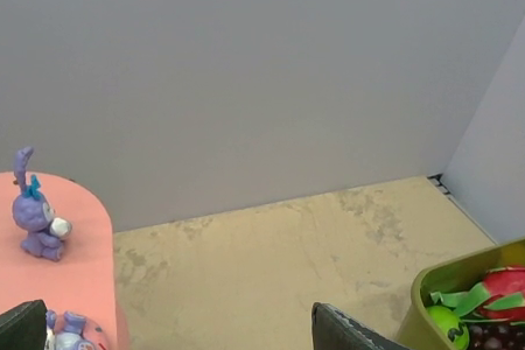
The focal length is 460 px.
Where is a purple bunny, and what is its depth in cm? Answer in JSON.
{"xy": [35, 217], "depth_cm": 34.8}
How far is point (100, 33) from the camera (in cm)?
63.1
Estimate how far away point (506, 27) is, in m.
0.834
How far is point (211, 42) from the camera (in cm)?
68.8
